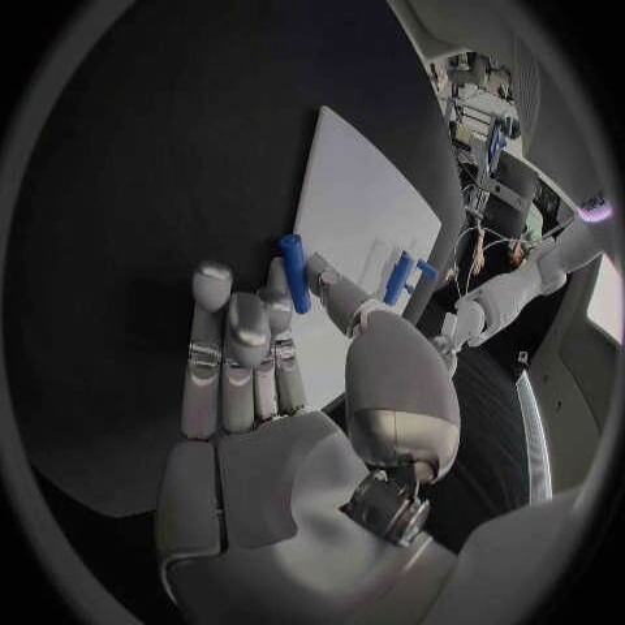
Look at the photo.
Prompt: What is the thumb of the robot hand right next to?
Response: A blue cylinder

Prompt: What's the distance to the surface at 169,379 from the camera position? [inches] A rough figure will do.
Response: 5

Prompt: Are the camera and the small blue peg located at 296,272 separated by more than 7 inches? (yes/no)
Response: no

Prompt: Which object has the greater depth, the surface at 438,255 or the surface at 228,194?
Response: surface at 438,255

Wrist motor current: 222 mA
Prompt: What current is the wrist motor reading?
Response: 222 mA

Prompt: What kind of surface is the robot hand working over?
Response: It is working over a dark surface with a flat white panel on it.

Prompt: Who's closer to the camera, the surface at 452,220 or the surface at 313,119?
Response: surface at 313,119

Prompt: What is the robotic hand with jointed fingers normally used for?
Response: Gripping and handling objects

